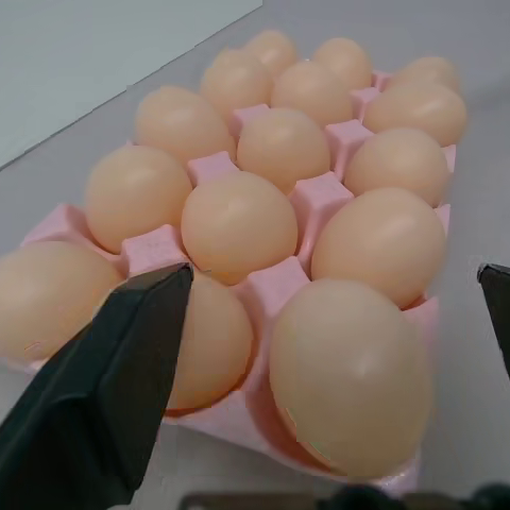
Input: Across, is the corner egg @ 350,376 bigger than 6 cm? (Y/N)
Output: N
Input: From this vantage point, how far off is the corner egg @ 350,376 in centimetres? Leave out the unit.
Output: 8.2
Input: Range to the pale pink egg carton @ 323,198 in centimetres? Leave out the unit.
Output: 14.7
